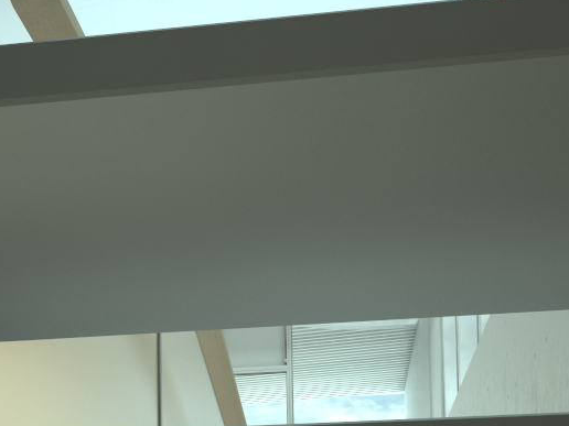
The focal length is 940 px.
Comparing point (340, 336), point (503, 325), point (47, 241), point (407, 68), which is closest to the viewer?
point (407, 68)

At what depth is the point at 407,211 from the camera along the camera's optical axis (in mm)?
800

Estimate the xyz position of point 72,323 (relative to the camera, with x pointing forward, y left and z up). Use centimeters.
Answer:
(103, 23, -11)

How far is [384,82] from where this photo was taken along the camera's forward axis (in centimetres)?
63

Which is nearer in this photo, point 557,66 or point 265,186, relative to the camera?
point 557,66

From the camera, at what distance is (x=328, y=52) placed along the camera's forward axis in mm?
624

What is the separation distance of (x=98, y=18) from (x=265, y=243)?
25.3 ft

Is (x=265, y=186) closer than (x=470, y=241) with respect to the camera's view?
Yes

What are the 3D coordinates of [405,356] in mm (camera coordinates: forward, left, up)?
(13114, -1670, -1877)

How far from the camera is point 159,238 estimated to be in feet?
2.73

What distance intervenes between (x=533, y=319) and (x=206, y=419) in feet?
7.40

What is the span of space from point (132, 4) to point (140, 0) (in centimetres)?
8

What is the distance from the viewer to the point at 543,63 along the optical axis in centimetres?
62

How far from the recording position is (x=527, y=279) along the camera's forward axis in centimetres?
95

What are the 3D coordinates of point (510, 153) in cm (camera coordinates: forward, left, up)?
(72, -16, 4)

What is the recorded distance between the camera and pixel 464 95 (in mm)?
646

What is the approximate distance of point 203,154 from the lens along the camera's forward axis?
0.70 m

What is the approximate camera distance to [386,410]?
12.8m

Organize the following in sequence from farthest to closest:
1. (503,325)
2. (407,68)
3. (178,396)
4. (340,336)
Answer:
(340,336), (503,325), (178,396), (407,68)

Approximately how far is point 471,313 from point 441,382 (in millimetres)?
10459

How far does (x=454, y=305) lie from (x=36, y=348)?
3.40 ft

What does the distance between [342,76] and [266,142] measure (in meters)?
0.09
